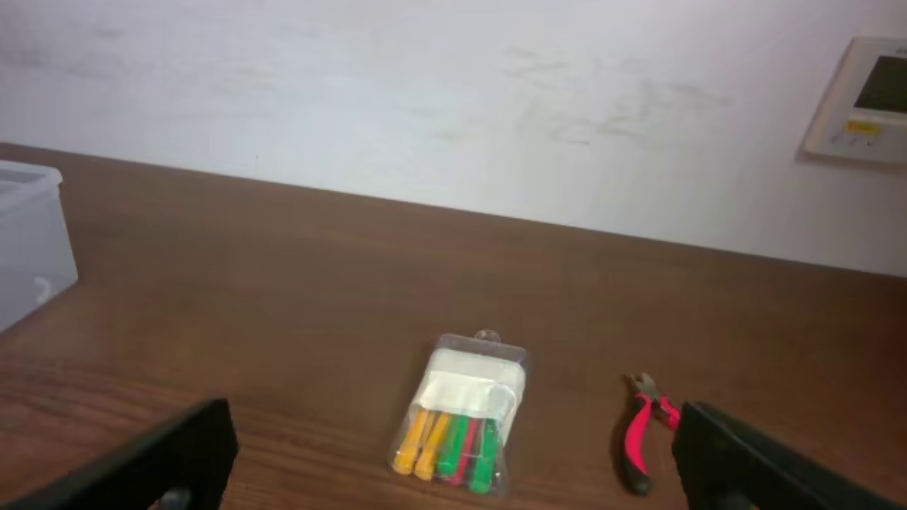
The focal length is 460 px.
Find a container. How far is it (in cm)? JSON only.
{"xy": [29, 242], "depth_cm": 34.3}
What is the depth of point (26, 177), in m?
0.36
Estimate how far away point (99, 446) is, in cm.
27.2
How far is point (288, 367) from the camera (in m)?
0.34
